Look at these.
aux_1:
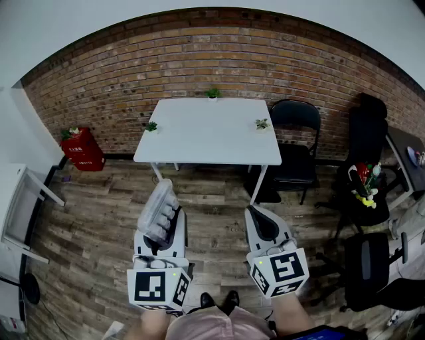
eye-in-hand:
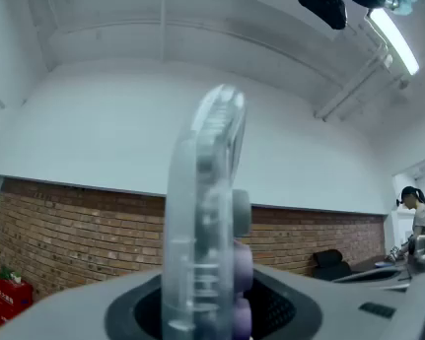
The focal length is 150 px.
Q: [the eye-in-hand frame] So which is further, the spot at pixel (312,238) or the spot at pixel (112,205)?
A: the spot at pixel (312,238)
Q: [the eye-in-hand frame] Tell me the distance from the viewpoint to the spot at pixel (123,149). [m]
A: approx. 1.02 m
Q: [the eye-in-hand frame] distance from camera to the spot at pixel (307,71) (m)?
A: approx. 1.62 m
